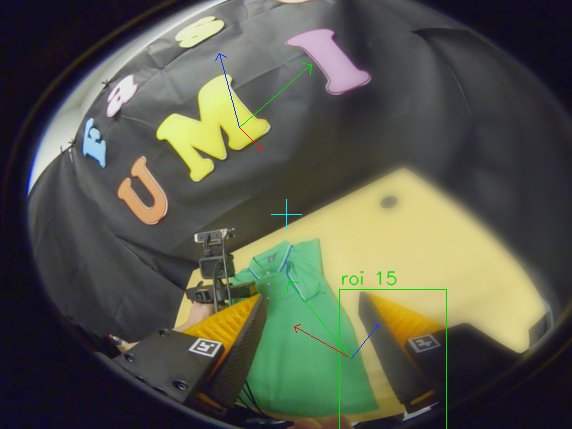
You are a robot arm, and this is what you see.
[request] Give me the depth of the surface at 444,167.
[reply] 53.6 centimetres
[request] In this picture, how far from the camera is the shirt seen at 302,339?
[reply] 31.9 centimetres
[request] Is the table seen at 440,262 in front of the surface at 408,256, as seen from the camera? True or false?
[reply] true
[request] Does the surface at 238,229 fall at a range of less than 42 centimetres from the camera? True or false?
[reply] false
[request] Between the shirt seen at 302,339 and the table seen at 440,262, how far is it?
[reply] 33.7 centimetres
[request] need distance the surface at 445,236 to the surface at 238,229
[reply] 70.3 centimetres
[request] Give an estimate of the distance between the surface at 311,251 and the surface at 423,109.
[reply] 66.5 centimetres
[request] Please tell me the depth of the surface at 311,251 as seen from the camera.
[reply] 52.6 centimetres
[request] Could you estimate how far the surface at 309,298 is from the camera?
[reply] 40.0 centimetres
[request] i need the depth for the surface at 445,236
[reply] 30.6 centimetres
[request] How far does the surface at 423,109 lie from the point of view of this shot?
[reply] 42.8 centimetres
